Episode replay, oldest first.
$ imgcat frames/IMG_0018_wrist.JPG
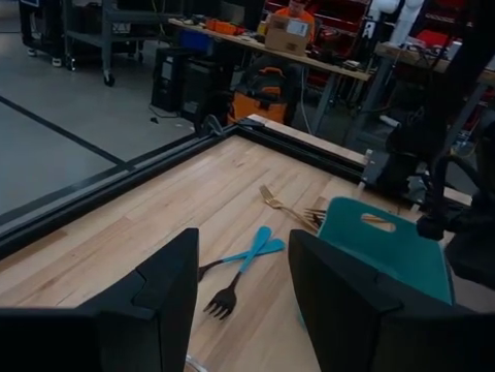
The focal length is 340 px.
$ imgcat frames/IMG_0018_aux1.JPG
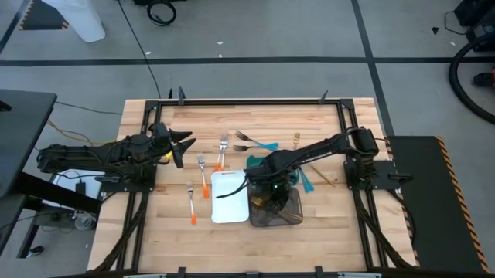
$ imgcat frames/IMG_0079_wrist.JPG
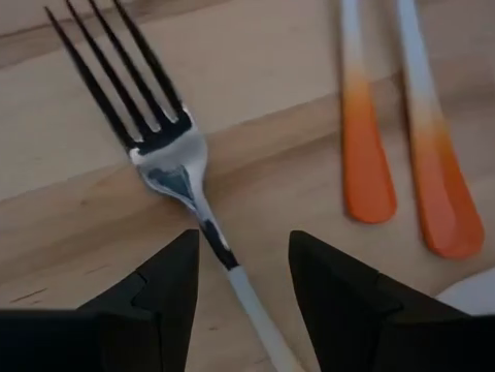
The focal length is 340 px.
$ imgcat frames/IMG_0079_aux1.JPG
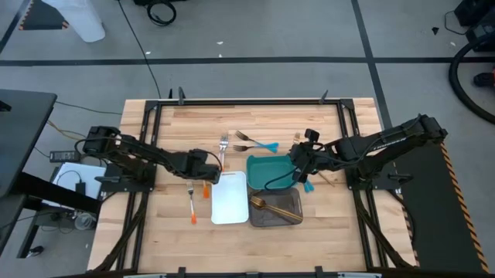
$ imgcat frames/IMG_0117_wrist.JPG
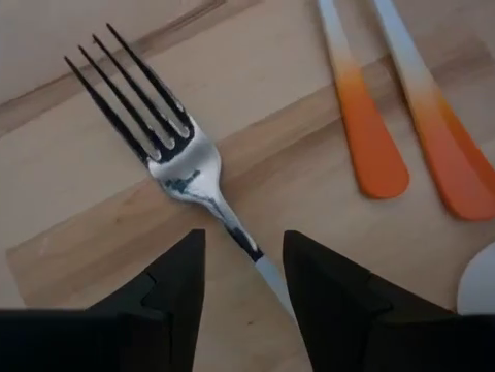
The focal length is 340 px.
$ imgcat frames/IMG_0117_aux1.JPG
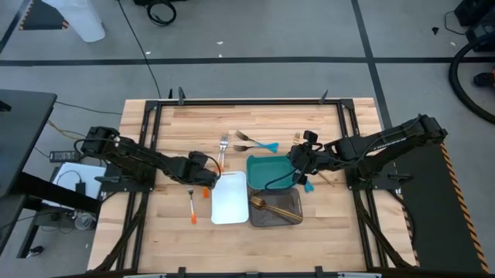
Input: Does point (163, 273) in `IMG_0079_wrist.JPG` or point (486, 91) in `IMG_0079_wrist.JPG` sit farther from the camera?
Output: point (486, 91) in `IMG_0079_wrist.JPG`
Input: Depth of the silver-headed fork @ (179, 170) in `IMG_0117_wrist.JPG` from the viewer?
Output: 13 centimeters
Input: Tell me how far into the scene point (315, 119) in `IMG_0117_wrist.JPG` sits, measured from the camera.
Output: 13 centimeters
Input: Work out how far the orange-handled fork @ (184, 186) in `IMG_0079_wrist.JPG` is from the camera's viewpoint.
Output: 12 centimeters
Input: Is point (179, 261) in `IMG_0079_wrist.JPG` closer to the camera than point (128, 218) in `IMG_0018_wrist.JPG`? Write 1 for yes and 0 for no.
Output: 1
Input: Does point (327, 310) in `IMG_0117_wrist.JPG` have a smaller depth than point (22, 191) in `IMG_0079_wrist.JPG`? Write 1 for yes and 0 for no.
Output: 1
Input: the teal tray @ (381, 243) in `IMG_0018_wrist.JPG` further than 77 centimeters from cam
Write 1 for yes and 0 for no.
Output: 0
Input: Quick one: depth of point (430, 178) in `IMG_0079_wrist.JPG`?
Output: 13 centimeters
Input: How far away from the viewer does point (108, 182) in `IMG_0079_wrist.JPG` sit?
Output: 11 centimeters
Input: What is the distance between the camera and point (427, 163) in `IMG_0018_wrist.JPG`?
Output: 66 centimeters
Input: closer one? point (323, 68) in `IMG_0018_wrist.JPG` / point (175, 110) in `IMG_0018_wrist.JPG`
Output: point (323, 68) in `IMG_0018_wrist.JPG`
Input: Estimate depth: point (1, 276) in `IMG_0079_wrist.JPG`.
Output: 11 centimeters
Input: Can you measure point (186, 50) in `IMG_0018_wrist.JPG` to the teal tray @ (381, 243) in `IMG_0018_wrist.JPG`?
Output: 311 centimeters
